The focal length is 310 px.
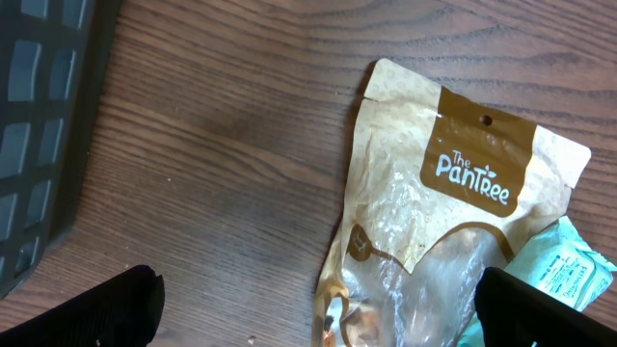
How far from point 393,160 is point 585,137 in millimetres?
136

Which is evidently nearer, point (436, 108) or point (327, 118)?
point (436, 108)

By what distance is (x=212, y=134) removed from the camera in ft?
0.697

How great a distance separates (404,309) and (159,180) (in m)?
0.184

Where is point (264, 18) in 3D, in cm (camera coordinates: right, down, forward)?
(-2.8, -9.8, 19.5)

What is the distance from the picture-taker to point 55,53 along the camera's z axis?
14.7cm

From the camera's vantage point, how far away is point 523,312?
0.241 feet

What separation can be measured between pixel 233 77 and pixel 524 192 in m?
0.198

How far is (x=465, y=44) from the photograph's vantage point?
7.59 inches

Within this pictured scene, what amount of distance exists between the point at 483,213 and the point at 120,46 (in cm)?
25.2

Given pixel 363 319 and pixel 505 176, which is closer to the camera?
pixel 505 176

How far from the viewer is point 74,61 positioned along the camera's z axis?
16.2 cm

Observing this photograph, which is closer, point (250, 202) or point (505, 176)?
point (505, 176)

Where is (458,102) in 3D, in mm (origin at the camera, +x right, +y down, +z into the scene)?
(91, -44, 191)

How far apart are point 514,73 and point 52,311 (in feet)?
0.795

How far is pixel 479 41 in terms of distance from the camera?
19.2cm

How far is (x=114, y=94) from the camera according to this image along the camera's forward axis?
209 millimetres

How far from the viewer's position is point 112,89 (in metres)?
0.209

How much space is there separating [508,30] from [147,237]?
28.1 centimetres

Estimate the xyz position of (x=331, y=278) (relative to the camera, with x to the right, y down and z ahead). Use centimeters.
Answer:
(1.5, 7.3, 21.9)

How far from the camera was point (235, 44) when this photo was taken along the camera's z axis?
0.199m
